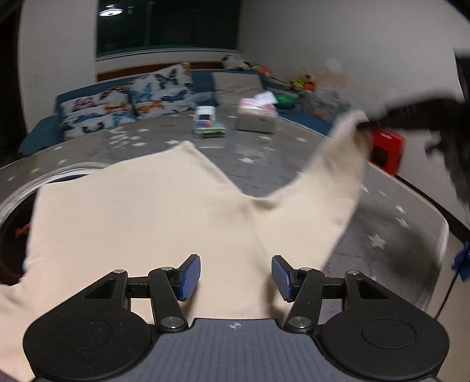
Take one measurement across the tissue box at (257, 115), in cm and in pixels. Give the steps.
True size ~ 8.9 cm
Edges: (237, 113), (277, 118)
Size in pixels = sqrt((277 - 237)**2 + (118 - 113)**2) = 40 px
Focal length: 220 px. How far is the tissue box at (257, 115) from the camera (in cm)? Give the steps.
Distance = focal length * true size / size in pixels = 220 * 8.9 / 40 = 49.0 cm
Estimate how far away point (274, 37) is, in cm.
214.8
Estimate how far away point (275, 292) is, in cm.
16.9
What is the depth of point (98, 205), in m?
0.237
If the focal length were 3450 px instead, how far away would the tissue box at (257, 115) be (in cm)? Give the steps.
Distance = focal length * true size / size in pixels = 3450 * 8.9 / 40 = 767.6 cm
